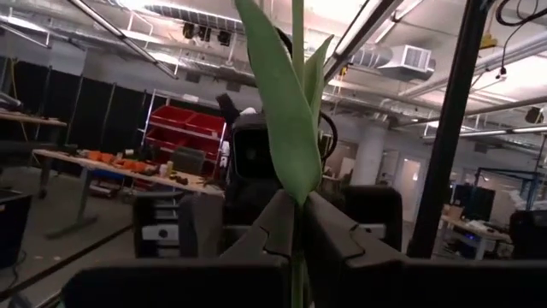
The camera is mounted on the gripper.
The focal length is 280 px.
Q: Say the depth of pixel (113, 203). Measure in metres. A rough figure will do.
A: 3.9
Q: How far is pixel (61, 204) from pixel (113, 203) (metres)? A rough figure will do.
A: 0.6
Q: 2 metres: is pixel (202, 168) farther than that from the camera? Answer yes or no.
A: yes
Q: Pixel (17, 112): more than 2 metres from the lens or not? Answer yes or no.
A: yes
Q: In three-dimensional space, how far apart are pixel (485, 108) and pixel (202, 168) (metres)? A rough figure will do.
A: 4.2
